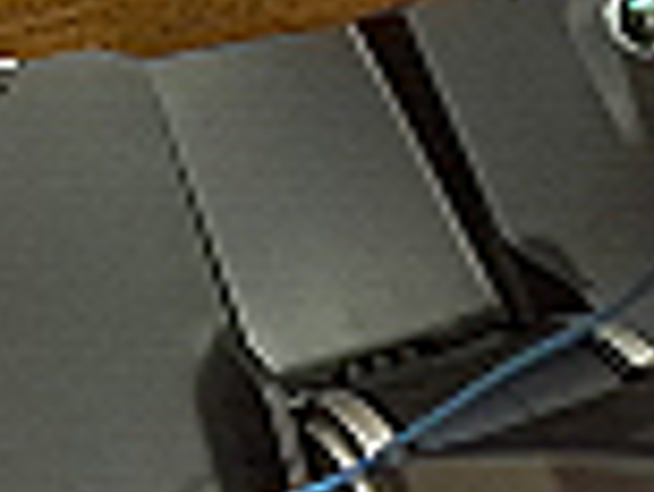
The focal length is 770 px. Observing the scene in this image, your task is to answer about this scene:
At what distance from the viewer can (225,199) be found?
0.496 metres

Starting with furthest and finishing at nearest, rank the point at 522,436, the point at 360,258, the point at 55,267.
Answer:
the point at 360,258
the point at 55,267
the point at 522,436

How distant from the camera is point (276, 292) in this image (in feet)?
1.578

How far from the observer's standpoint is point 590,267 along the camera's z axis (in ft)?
1.774

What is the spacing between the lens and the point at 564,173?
557 mm

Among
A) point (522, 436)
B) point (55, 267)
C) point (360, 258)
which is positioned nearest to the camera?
point (522, 436)

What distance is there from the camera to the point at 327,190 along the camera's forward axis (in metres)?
0.523

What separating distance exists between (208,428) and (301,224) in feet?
0.508

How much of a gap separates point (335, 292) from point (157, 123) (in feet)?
0.505

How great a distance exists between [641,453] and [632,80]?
0.407m

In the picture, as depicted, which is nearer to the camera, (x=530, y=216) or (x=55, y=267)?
(x=55, y=267)

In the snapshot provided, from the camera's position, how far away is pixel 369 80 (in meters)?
0.570

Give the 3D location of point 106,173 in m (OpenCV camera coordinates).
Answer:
(-0.130, -0.043, 0.440)

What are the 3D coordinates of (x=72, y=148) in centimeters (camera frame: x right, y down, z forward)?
(-15.0, -5.8, 43.7)

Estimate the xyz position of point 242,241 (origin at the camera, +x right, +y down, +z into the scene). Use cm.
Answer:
(-5.5, -0.3, 48.8)

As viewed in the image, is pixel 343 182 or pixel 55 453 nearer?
pixel 55 453

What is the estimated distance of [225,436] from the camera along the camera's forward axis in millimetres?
411

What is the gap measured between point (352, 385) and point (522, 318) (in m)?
0.175

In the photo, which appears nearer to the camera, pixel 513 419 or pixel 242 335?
pixel 513 419

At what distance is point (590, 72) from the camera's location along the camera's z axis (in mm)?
593

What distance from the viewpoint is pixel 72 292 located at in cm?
41.2

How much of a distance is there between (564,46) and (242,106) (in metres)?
0.239

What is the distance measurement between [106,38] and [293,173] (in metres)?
0.312
